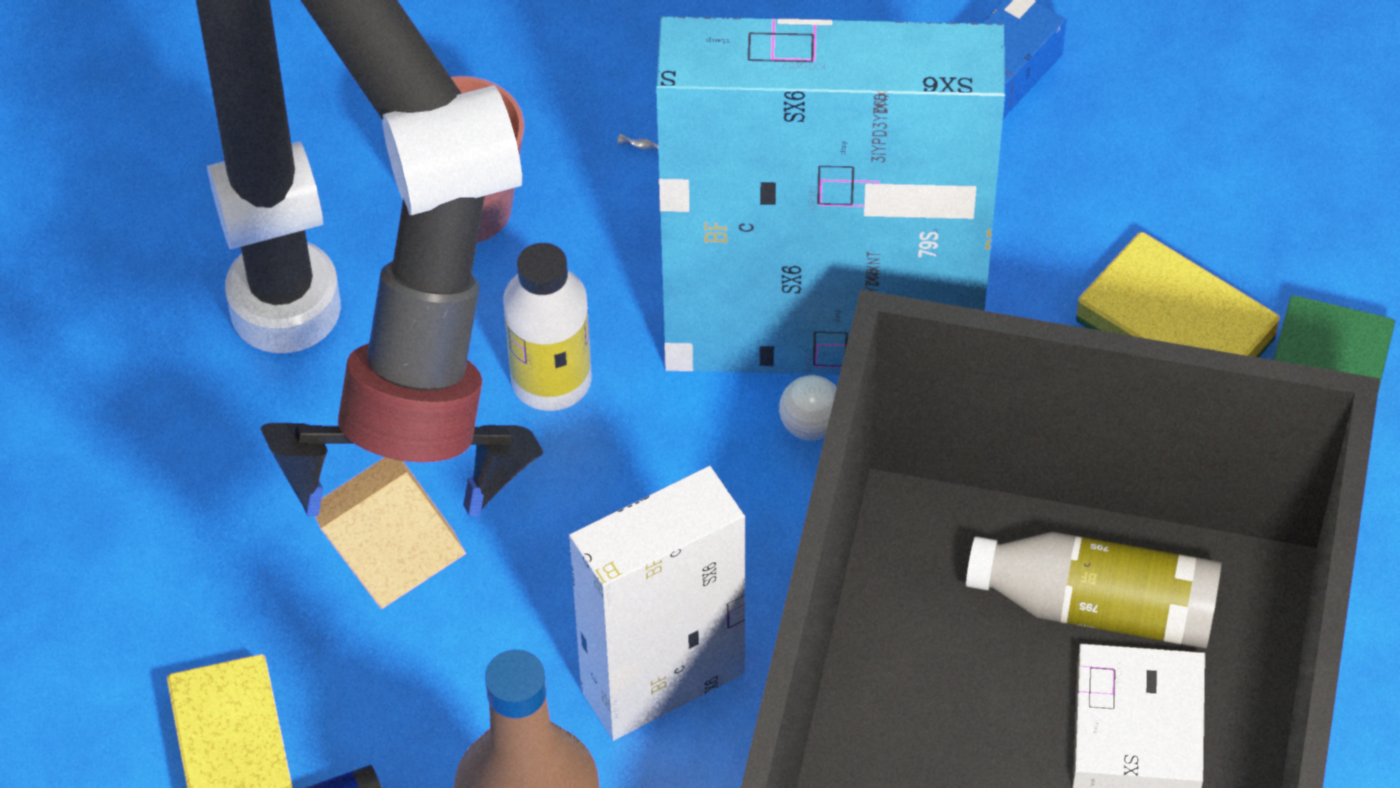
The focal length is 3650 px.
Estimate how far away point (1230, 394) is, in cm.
209.0
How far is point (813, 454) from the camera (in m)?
2.246
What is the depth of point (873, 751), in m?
2.127
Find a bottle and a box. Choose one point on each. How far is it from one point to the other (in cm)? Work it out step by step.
Bottle: at (547, 330), depth ≈ 219.6 cm
Box: at (1138, 718), depth ≈ 210.8 cm
Difference in the image plane ≈ 41.2 cm
Depth difference = 219.6 - 210.8 = 8.8 cm
Straight-line distance = √(difference in the image plane² + depth difference²) = √(41.2² + 8.8²) = 42.1 cm
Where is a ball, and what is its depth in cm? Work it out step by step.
Location: (807, 407)
Edge pixels: (798, 437), (812, 376)
Size in pixels = √((812 - 798)² + (437 - 376)²) = 63 px
Real size ≈ 3.8 cm
Depth = focal length · real size / size in pixels = 3650 · 3.8 / 63 = 220.2 cm
